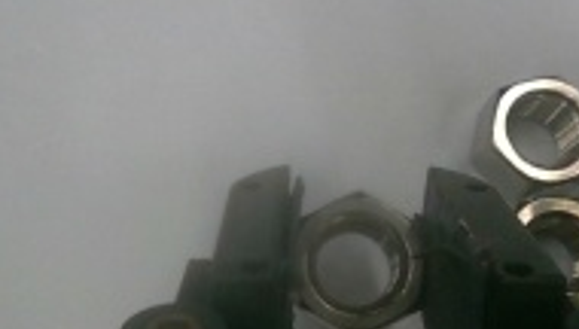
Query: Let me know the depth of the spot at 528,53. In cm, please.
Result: 14.1 cm
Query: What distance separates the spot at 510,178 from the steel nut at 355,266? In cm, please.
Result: 3.6 cm
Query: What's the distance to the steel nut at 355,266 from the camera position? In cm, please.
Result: 11.1 cm
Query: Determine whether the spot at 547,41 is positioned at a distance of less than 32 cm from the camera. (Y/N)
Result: Y
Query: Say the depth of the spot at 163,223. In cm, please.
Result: 13.2 cm
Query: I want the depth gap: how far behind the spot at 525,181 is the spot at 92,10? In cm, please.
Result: 2.5 cm
